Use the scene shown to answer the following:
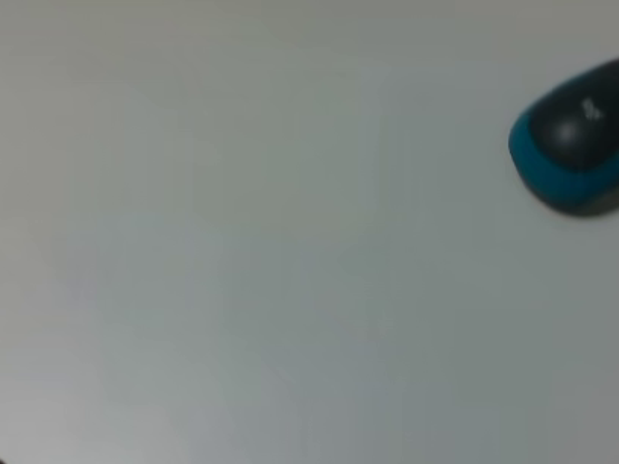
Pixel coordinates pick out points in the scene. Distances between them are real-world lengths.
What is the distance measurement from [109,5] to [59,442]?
0.794 feet

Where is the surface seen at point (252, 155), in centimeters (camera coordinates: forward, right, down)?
(45.3, -2.8, -3.7)

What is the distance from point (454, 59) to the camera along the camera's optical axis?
18.61 inches

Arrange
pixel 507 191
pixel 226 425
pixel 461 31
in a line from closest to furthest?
pixel 226 425
pixel 507 191
pixel 461 31

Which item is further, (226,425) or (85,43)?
(85,43)

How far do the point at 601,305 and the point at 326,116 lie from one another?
16.2 cm

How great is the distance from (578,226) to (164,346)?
194 millimetres

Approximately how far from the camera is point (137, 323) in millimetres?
412

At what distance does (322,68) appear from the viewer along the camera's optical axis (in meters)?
0.477

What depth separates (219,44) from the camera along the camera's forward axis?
19.31 inches

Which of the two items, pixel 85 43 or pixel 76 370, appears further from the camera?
pixel 85 43

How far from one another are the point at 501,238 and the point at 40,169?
224 millimetres

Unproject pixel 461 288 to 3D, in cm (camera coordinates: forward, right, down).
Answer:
(40.7, 6.8, 2.5)

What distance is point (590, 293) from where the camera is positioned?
400 mm

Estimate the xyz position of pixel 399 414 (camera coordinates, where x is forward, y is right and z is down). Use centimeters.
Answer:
(38.0, 3.8, 7.6)

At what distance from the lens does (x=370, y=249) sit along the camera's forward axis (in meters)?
0.421

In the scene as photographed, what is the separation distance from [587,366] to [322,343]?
4.47 inches

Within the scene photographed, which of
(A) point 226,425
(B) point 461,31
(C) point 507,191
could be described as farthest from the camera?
(B) point 461,31

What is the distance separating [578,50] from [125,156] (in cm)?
23.3

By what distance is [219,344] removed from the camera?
1.324ft

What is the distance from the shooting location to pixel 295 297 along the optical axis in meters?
0.412

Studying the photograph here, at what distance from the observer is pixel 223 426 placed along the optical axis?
1.260ft

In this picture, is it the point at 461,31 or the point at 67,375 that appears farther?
the point at 461,31
